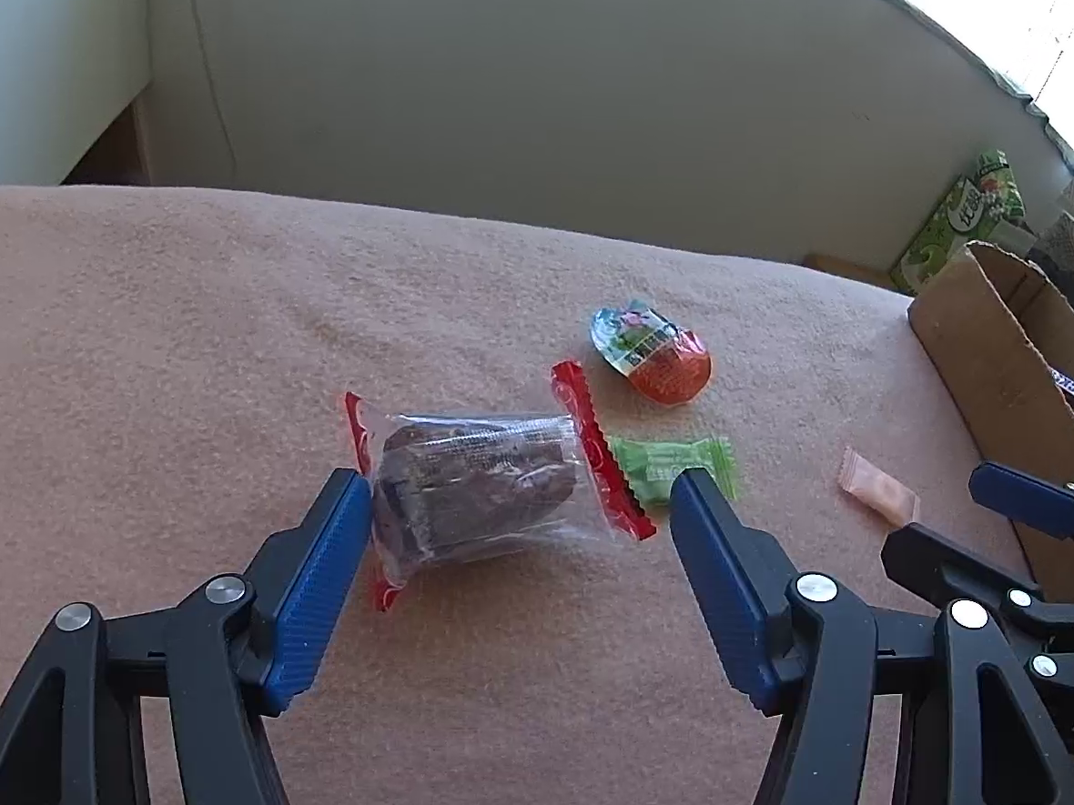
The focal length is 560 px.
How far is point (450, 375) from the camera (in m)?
0.180
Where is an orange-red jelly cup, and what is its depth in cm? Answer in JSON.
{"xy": [653, 350], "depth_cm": 19.0}
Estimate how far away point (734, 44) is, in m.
0.554
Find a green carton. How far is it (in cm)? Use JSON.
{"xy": [958, 218], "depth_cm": 72.1}
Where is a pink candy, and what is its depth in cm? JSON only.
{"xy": [878, 498], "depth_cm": 18.5}
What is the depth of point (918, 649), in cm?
6.0
